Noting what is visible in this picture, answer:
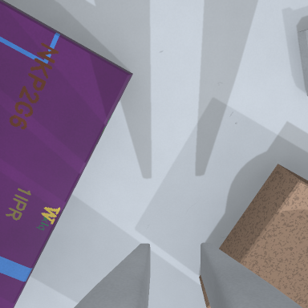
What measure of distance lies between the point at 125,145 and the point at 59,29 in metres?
0.062

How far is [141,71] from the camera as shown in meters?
0.140

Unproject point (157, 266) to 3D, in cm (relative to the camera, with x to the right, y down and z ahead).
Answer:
(0.2, 6.7, 17.2)

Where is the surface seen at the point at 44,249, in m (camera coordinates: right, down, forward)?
(-0.063, 0.055, 0.167)

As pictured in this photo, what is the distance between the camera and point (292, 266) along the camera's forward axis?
144 millimetres

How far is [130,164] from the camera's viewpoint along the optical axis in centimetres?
15.3

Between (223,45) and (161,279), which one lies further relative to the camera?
(161,279)

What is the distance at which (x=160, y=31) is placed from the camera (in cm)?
13.5

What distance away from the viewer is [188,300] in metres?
0.179

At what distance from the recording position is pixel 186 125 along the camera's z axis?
148 mm

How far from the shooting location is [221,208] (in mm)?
162

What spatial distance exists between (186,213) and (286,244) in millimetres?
53

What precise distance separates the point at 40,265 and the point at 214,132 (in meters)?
0.126

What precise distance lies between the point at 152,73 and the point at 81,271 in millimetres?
122

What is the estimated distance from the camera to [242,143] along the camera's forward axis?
0.151 m
